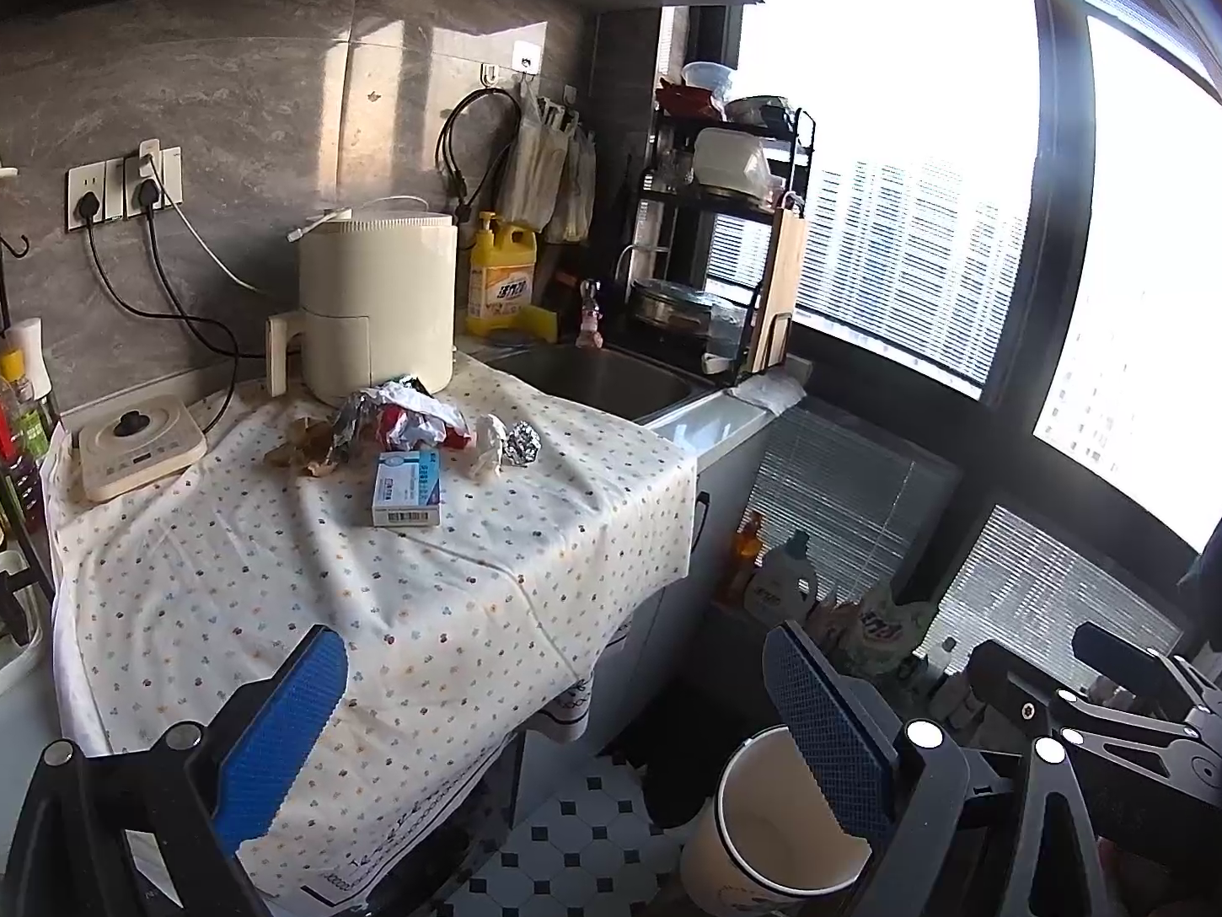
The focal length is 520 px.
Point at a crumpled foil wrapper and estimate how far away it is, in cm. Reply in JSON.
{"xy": [397, 424], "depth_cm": 51.2}
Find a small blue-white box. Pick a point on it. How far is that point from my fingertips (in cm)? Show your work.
Where the fingertips would meet: at (550, 618), depth ~ 13.1 cm
Small blue-white box: at (407, 489), depth ~ 48.7 cm
Forward = object depth - fingertip depth = 48.7 - 13.1 = 35.6 cm
Right of the fingertips ~ -13.8 cm
Down from the fingertips ~ -2.9 cm
Total distance = sqrt(forward**2 + right**2 + down**2) = sqrt(35.6**2 + (-13.8)**2 + (-2.9)**2) = 38.3 cm
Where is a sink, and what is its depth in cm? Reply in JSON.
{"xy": [595, 373], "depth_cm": 102.2}
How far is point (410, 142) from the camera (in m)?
0.74
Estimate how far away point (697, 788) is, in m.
1.14
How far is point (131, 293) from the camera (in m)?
0.52
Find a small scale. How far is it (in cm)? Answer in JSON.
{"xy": [136, 449], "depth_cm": 48.1}
